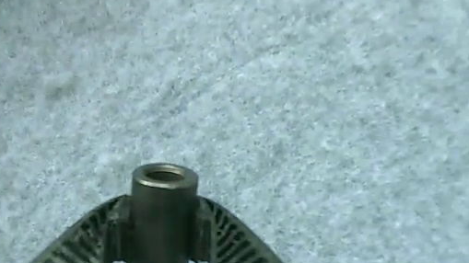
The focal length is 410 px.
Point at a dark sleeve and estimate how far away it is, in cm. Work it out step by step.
Pixel: (161, 230)
Edges: (119, 231), (196, 233)
Apparent span = sqrt((196 - 119)**2 + (233 - 231)**2) = 77 px
True span ~ 2.1 cm
Depth = focal length * true span / apparent span = 410 * 2.1 / 77 = 11.2 cm
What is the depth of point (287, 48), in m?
0.172
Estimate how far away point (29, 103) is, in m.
0.195
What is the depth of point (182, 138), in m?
0.174
